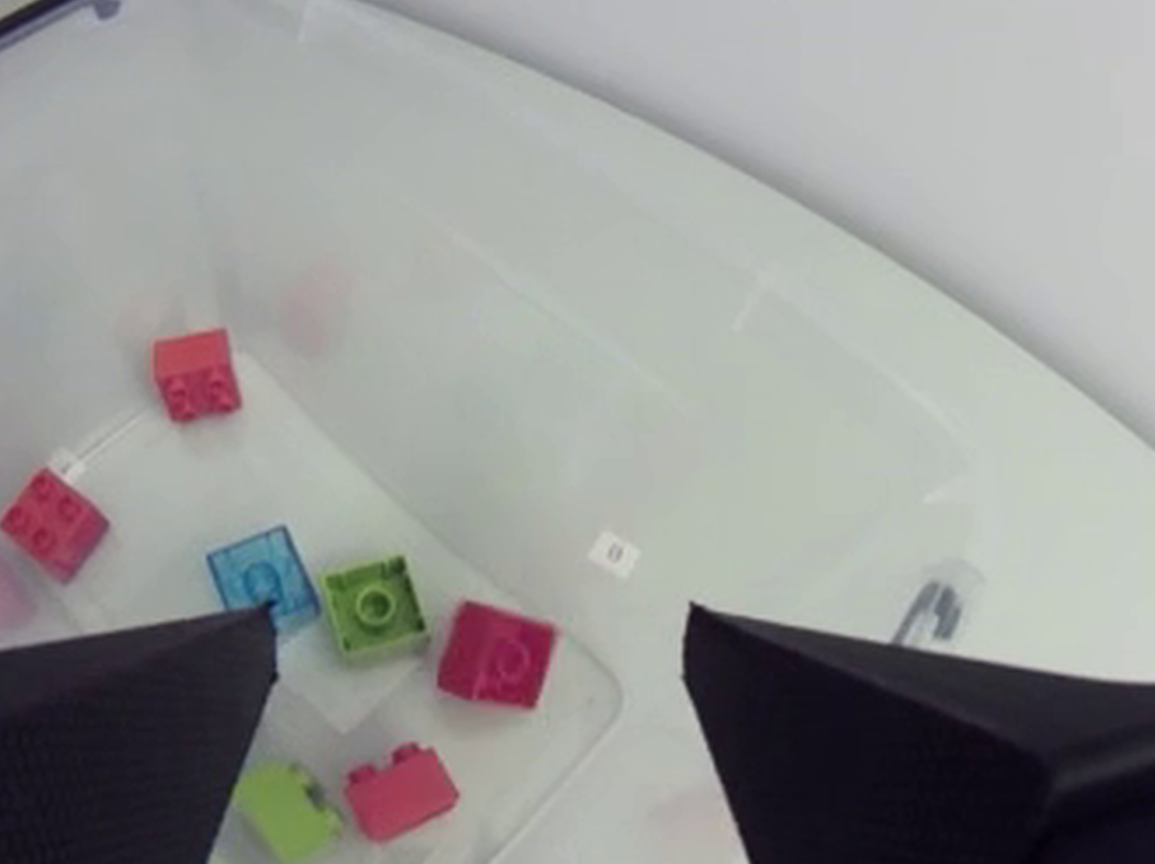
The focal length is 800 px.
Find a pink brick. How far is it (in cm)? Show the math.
Pixel: (495, 655)
Endpoints: (446, 642), (547, 672)
Size in pixels = √((547 − 446)² + (672 − 642)²) = 105 px
Actual size ≈ 3.6 cm
Distance = focal length × actual size / size in pixels = 800 × 3.6 / 105 = 27.4 cm
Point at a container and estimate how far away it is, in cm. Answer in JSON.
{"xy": [558, 288], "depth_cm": 19.4}
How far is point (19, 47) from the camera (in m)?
0.18
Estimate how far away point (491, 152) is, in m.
0.18
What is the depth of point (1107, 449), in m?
0.38
